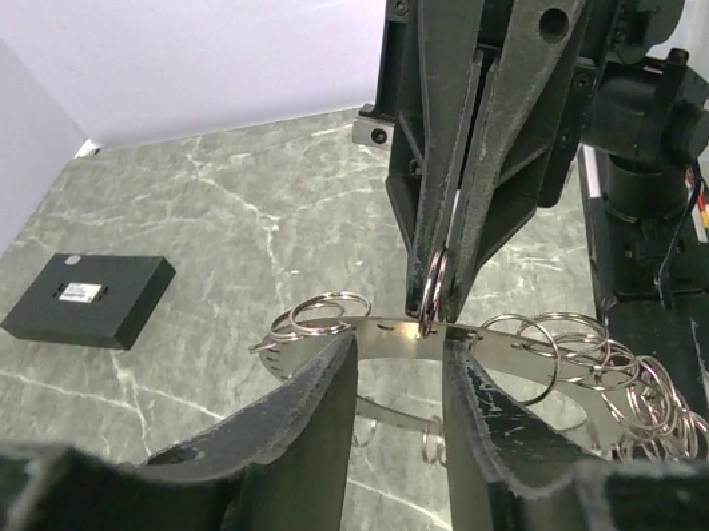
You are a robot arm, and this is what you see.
- How do the spot at (x=56, y=203) and the spot at (x=203, y=288) compare, which is closer to the camera?
= spot at (x=203, y=288)
- What distance is there between the spot at (x=576, y=72) and the spot at (x=505, y=264) (m)? Digits only.
= 0.334
- What's the depth to the spot at (x=576, y=72) (m)? Digits only.
= 0.174
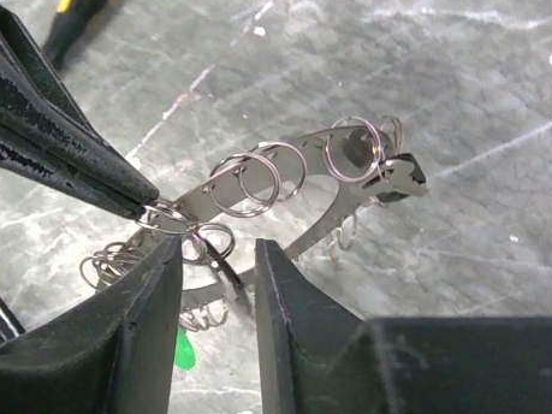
- What distance is there between the spot at (x=479, y=43) and the spot at (x=360, y=216) (m)? Digits only.
= 0.127
- What's the depth to the spot at (x=266, y=118) (m)? Digits only.
= 0.335
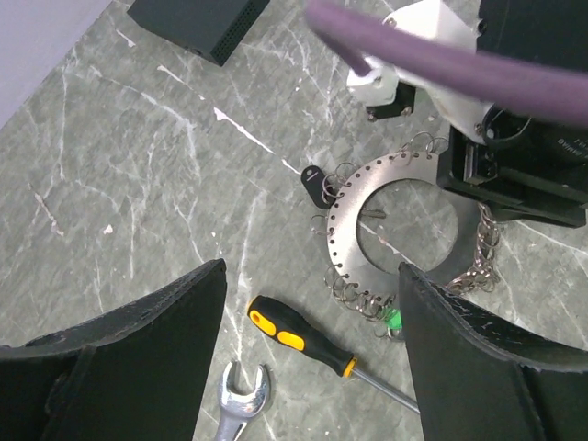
- What distance is there between the spot at (x=51, y=342) and the spot at (x=253, y=64) (m)? Digits only.
= 0.420
- What's the depth to the spot at (x=444, y=38) (m)? Digits only.
= 0.185
